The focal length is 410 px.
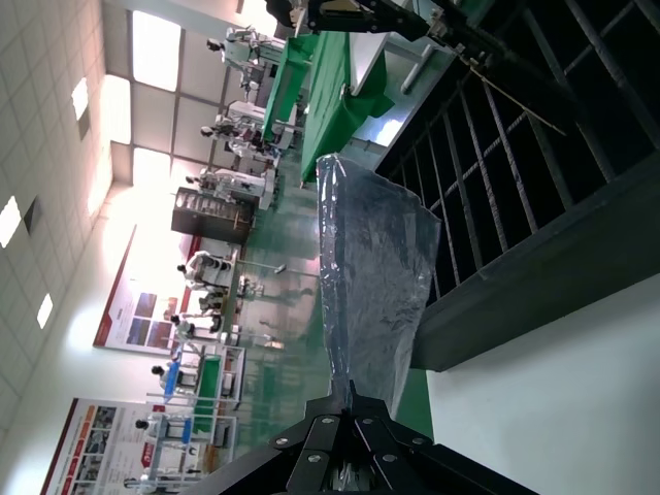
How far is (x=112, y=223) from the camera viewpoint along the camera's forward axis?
26.854 ft

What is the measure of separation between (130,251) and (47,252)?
78.56 inches

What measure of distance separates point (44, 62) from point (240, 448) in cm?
569.7

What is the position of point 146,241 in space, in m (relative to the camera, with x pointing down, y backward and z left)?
(-0.075, -8.311, 3.712)

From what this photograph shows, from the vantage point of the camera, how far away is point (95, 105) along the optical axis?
6.73 meters

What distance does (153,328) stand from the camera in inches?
301.42

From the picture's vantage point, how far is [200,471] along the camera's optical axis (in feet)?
20.07

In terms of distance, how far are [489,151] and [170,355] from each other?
783.0cm

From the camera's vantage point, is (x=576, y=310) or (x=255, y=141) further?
(x=255, y=141)

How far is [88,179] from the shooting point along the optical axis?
23.340ft

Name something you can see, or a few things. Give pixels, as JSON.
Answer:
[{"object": "bag", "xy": [371, 279]}]

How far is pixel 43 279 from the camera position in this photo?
6.17m

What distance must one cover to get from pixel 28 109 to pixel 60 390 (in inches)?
177.04

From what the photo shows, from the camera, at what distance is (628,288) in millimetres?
407

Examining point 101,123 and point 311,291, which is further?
point 101,123

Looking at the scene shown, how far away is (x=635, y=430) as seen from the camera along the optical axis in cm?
37.5

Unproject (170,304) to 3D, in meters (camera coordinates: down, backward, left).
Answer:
(1.169, -7.966, 3.087)

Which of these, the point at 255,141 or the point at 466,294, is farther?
the point at 255,141
